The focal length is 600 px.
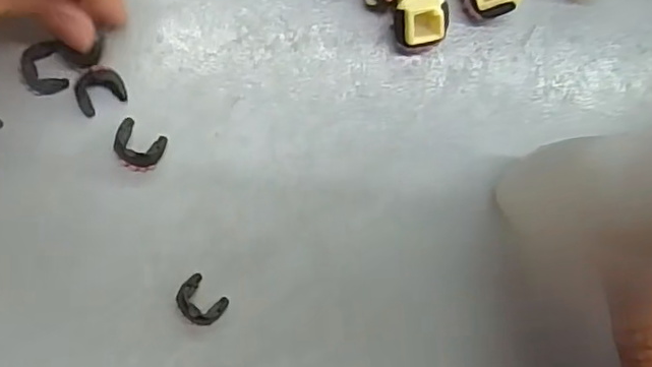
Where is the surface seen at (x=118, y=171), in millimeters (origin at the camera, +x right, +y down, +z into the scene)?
(-67, -4, 190)

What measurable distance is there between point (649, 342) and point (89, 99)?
0.555 ft

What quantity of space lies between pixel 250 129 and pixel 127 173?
42 millimetres

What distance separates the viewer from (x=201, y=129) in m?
0.192

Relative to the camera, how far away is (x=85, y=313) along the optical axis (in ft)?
0.632

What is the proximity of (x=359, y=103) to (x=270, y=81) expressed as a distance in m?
0.029

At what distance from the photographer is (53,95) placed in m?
0.187

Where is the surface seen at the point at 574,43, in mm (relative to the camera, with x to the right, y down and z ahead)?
(77, -44, 201)

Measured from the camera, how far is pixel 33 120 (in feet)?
0.617

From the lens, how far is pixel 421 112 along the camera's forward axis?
0.198 metres

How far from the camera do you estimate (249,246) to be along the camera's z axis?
7.65 inches

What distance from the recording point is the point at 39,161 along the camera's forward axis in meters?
0.189

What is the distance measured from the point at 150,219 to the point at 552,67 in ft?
0.449

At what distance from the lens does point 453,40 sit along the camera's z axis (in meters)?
0.198

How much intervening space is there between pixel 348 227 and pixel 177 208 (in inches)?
2.20

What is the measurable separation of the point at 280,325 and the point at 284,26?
9.6cm

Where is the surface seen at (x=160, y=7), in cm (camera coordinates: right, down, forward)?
(-5.2, -5.5, 18.9)

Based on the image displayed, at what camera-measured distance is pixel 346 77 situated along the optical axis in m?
0.196
